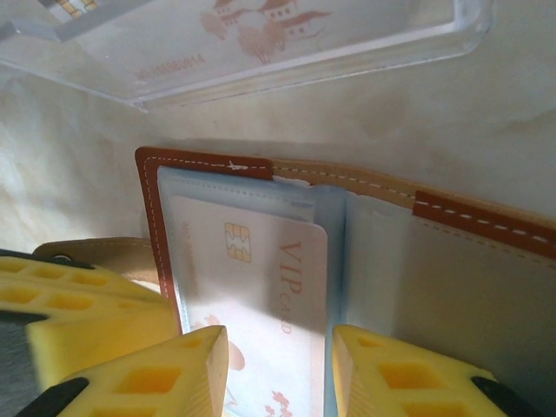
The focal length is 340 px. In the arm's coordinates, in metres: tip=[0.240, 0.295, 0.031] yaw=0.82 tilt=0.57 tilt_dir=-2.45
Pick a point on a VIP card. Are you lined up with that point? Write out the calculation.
VIP card: pixel (278, 261)
Going straight down, the gripper lands at: (292, 327)
Error right in the image ≈ -0.005 m
Error up in the image ≈ 0.021 m
Image right, in the arm's axes = (cos(yaw), sin(yaw)) = (cos(0.82), sin(0.82)) = (0.682, 0.731)
Image up, in the arm's axes = (-sin(yaw), cos(yaw)) = (-0.731, 0.682)
Move = error right × image right + error up × image up = -0.005 × (0.682, 0.731) + 0.021 × (-0.731, 0.682) = (-0.019, 0.011) m
New position = tip + move = (0.240, 0.295) + (-0.019, 0.011) = (0.221, 0.306) m
Distance to move = √((-0.019)² + 0.011²) = 0.022 m
Lined up (within 0.02 m)? 0.022 ≥ 0.02, so no
